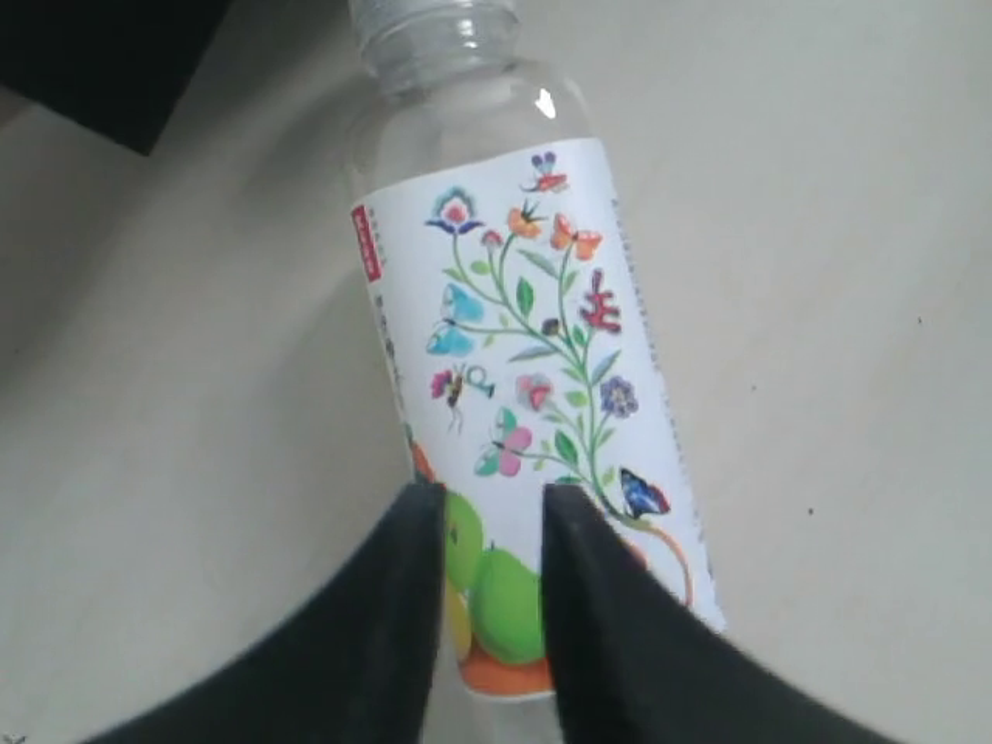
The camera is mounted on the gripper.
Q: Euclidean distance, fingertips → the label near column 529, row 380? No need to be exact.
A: The straight-line distance between the gripper tips and the label near column 529, row 380 is 5 cm.
